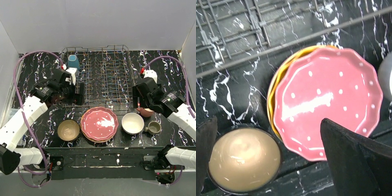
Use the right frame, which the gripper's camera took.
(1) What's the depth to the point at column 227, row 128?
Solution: ~12.6 in
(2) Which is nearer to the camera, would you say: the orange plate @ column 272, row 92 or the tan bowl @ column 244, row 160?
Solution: the orange plate
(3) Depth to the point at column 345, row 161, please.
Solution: ~4.1 in
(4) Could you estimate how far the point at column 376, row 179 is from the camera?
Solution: ~3.0 in
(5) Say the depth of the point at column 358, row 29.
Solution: ~14.3 in
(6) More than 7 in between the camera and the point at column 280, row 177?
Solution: yep
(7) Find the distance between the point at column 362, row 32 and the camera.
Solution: ~14.5 in
